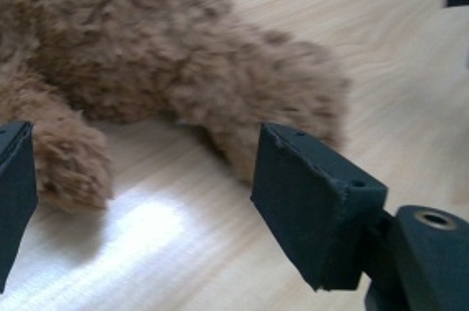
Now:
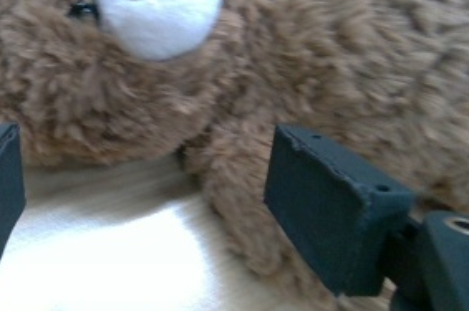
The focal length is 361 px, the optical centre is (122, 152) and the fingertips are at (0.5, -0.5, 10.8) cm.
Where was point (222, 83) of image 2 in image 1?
out of view
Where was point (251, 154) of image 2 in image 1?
[8, 89]
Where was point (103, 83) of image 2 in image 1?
out of view
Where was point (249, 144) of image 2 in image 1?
[7, 81]
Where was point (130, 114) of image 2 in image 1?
out of view
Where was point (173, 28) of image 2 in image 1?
out of view
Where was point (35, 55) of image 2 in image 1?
out of view
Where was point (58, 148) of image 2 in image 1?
out of view
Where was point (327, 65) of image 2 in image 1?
[39, 6]
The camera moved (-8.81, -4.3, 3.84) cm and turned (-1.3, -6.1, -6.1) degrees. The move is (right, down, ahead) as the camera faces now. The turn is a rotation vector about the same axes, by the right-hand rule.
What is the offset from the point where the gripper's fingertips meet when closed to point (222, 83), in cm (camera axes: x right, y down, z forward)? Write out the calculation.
Match in image 1: out of view, so can't triangulate
Depth ~ 14.6 cm
Right of the camera = (x - centre x) * depth / focal length = (222 - 122) * 14.6 / 361 = 4.0 cm
Down from the camera = (y - centre y) * depth / focal length = (83 - 152) * 14.6 / 361 = -2.8 cm
From the fingertips = (right, down, depth) - fingertips = (4.0, -2.8, 14.6) - (0.5, -0.5, 10.8) = (3.5, -2.3, 3.8) cm
Between the fingers? no
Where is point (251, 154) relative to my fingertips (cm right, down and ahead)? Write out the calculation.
Match in image 1: (8, 89)
Lens distortion: small
Without the rotation = (8, 89) rotated by (1.3, 6.1, 6.1) degrees = (56, 73)
Disparity in x = 56 - 251 = -195 px
Pixels from centre = 56 - 122 = -66 px
Depth = (focal length * move right - pixels from centre * move ahead) / disparity = (361 * (-8.81) - (-66) * 3.84) / (-195) = (-3180.41 - (-253.44)) / (-195) = -2926.97 / (-195) = 15.0 cm
Right of the camera = (x - centre x) * depth / focal length = (251 - 122) * 15.0 / 361 = 5.4 cm
Down from the camera = (y - centre y) * depth / focal length = (154 - 152) * 15.0 / 361 = 0.1 cm
From the fingertips = (right, down, depth) - fingertips = (5.4, 0.1, 15.0) - (0.5, -0.5, 10.8) = (4.9, 0.6, 4.2) cm
Between the fingers? no
